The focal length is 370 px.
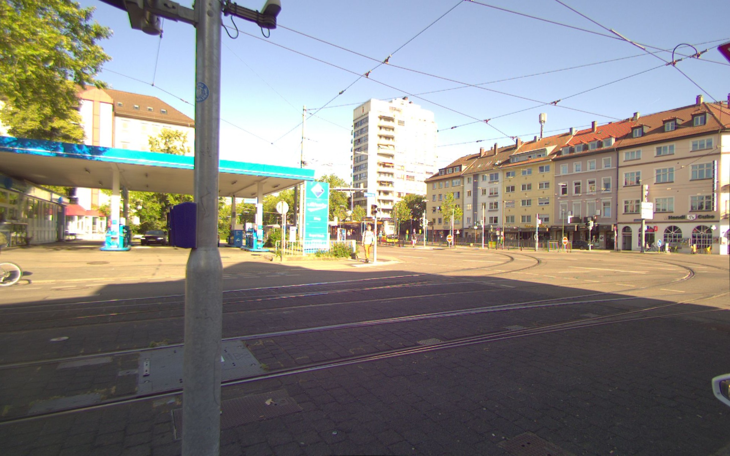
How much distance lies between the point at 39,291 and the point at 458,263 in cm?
1411

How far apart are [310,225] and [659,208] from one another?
171ft

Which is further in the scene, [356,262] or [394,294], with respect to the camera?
[356,262]

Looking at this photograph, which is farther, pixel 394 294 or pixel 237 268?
pixel 237 268

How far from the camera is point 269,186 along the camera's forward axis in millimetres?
29940

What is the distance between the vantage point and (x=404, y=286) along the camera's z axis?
363 inches

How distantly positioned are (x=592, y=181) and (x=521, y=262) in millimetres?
49596

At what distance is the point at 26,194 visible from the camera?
25982 mm

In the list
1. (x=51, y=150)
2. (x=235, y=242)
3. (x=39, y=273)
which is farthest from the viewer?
(x=235, y=242)

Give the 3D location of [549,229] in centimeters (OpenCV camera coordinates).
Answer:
(3097, -21, 6368)

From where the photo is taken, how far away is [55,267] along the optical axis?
12948 millimetres

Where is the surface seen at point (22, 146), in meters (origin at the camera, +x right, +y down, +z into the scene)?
(-15.75, -3.69, 17.06)

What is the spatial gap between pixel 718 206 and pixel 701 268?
132ft

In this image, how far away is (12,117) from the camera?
41.1m

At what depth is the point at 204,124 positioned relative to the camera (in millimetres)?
1564

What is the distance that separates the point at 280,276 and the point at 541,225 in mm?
61569

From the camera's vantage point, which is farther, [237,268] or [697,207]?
[697,207]

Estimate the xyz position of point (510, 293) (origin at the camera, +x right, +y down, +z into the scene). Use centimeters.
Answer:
(318, 135, 832)

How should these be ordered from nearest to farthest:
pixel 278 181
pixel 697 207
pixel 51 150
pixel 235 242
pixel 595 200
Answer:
pixel 51 150, pixel 278 181, pixel 235 242, pixel 697 207, pixel 595 200

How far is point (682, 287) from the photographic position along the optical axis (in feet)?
32.6

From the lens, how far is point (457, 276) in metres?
11.5

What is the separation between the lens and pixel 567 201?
61062 millimetres

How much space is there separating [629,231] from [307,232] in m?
52.5
